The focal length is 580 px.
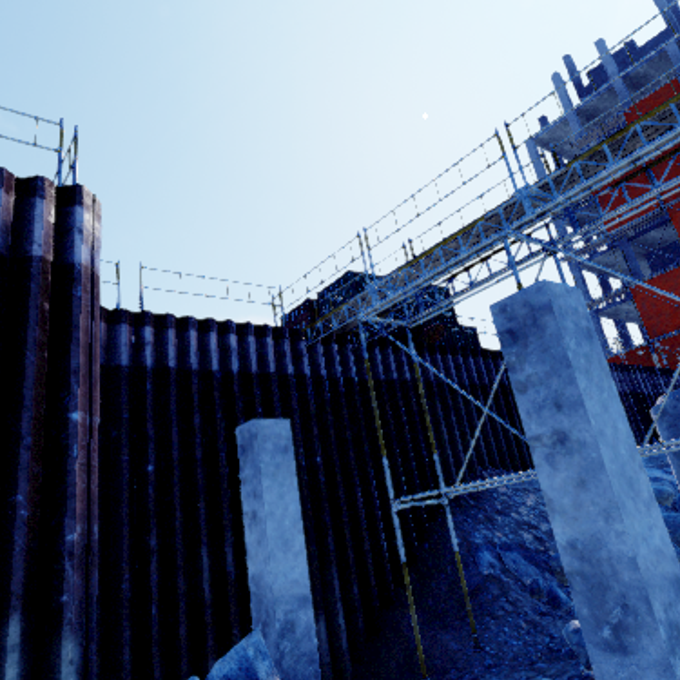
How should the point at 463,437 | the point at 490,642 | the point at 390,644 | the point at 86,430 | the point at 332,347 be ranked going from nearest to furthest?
the point at 86,430
the point at 490,642
the point at 390,644
the point at 332,347
the point at 463,437

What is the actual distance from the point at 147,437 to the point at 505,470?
1093 centimetres

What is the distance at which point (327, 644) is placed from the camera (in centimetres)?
1241

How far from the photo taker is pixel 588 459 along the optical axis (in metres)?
4.77

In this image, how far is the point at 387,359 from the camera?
53.7 ft

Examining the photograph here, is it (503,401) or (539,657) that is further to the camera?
(503,401)

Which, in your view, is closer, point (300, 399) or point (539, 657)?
point (539, 657)

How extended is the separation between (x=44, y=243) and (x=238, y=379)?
6421mm

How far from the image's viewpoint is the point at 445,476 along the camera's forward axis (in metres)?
16.3

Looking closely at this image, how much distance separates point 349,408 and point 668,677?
10.9m

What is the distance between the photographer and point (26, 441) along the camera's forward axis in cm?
642

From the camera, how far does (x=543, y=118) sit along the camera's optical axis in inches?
2068

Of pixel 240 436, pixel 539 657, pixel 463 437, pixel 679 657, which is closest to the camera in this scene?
pixel 679 657

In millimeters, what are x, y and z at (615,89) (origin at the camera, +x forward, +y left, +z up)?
(43221, -20871, 19230)

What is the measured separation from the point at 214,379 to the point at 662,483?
14.5 m

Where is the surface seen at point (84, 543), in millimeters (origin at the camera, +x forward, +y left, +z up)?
(6591, 2853, -2207)

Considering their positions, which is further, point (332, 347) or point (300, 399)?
point (332, 347)

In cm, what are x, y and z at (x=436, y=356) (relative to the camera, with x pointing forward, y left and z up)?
(1769, -284, -37)

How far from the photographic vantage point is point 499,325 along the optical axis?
548cm

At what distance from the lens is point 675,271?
37785 mm

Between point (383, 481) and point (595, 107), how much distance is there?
4300 centimetres

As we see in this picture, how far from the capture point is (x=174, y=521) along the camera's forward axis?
1123 centimetres

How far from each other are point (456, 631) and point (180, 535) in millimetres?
6067
